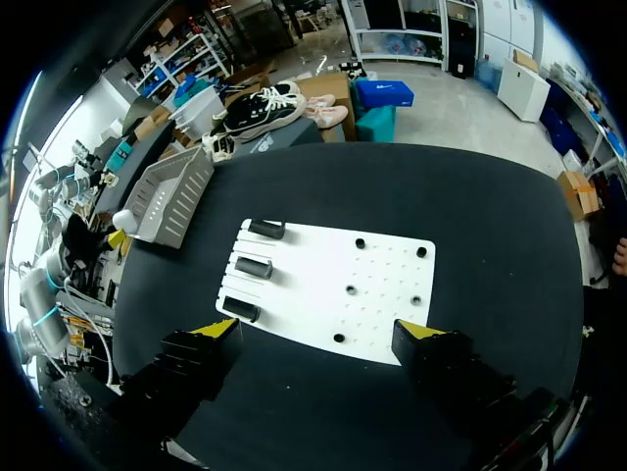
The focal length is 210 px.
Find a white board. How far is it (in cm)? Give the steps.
Pixel: (333, 285)
Edge pixels: (316, 348), (333, 228)
Apparent size = sqrt((333 - 316)**2 + (348 - 228)**2) = 121 px
Physical size ~ 16.0 cm
Depth = focal length * physical size / apparent size = 210 * 16.0 / 121 = 27.8 cm
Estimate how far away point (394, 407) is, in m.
0.184
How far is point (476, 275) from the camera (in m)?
0.213
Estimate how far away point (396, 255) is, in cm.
24.8
